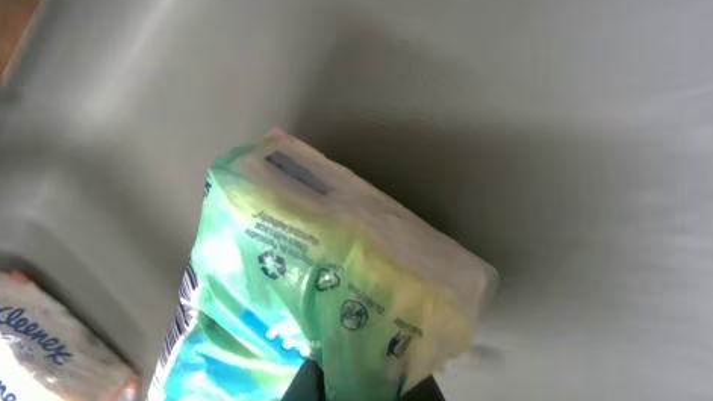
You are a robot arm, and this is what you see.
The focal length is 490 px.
Estimate the distance from the camera to the spot at (x=492, y=253). Use cm. Answer in a sentence.
The depth is 11.0 centimeters.

the depth at the spot at (x=108, y=327) (cm)? Tell me briefly.
About 15.0 centimeters from the camera.

How far off is the spot at (x=677, y=347) from the spot at (x=681, y=74) (cm)? Tell me briefly.
Approximately 5.6 centimeters.

camera to the spot at (x=681, y=74) distance pls
Use cm. Tell me briefly.
Around 9.1 centimeters.

What's the range from the camera to the spot at (x=165, y=298) (cm)? Tell me briefly.
About 14.0 centimeters from the camera.

Compute the depth of the spot at (x=31, y=99) in camera coordinates. Use cm. Tell me briefly.
Around 11.8 centimeters.

what's the real distance the spot at (x=108, y=327) to the spot at (x=31, y=99)
Use cm. Tell me briefly.
Approximately 7.2 centimeters.

Depth to the spot at (x=677, y=347), please. Use cm. Tell me briefly.
10.4 centimeters.

